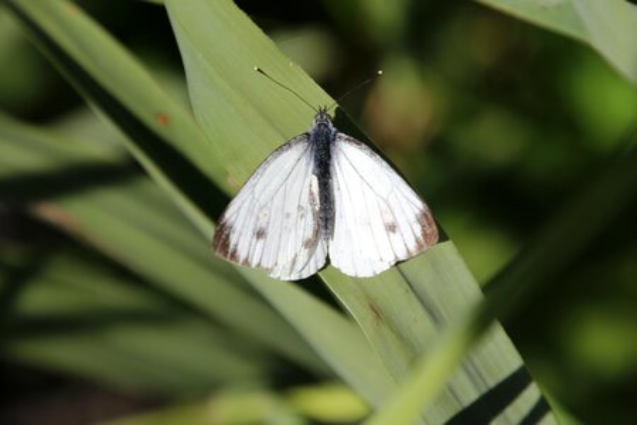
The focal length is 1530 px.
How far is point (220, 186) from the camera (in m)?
0.280
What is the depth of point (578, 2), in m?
0.241
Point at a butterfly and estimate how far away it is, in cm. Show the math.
Position in the image: (323, 210)
Edges: (221, 216), (425, 204)
Apparent size = √((425 − 221)² + (216 − 204)²) = 204 px
Actual size ≈ 3.7 cm
Distance from the camera = focal length × actual size ÷ apparent size = 1530 × 3.7 ÷ 204 = 27.8 cm
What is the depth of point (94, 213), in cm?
33.4
